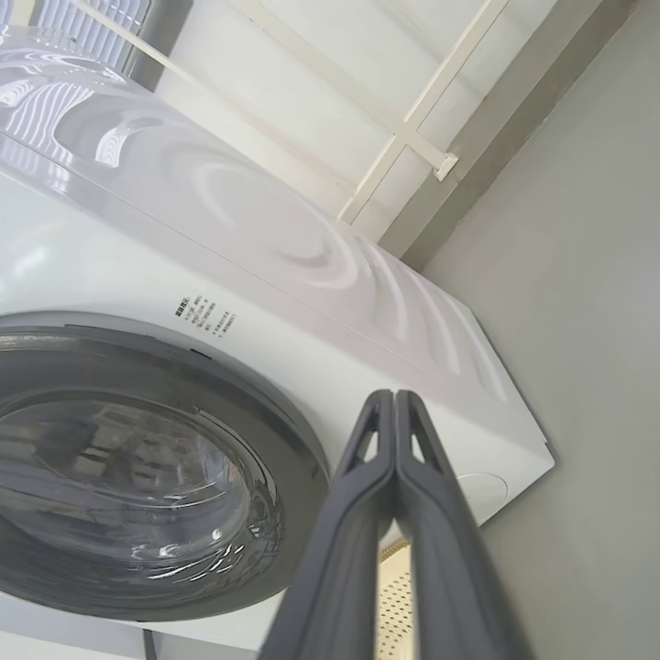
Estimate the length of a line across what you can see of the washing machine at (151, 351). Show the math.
Actual size ≈ 68.8 cm
Edges: (96, 615), (199, 128)
Apparent size = √((199 − 96)² + (615 − 128)²) = 498 px
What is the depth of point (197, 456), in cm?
53.0
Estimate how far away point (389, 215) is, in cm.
141.7
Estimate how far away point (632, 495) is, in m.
0.509
